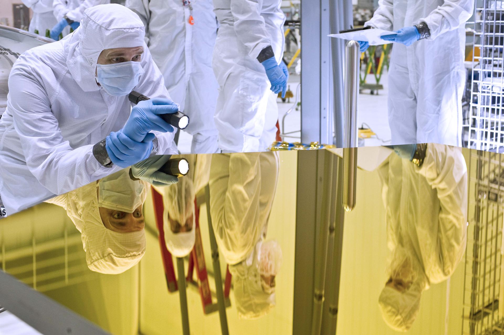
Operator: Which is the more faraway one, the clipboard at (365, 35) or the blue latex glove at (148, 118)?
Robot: Farther: the clipboard
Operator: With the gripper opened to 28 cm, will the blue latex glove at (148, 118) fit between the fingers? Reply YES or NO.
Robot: YES
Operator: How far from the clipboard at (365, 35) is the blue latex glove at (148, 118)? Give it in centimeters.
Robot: It's about 84.5 cm.
